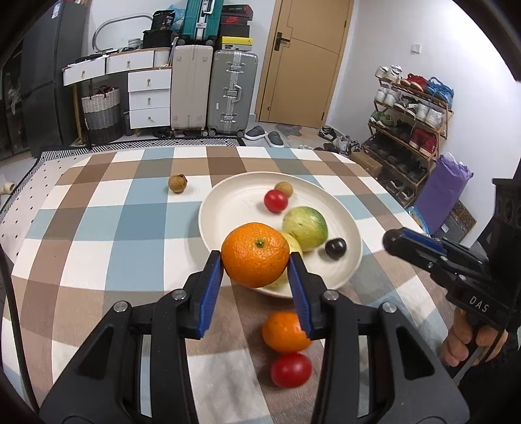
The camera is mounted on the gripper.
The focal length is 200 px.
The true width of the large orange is 3.9 cm.
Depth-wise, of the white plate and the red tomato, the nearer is the red tomato.
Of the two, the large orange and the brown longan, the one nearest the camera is the large orange.
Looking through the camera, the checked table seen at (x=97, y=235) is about 18.8 cm away.
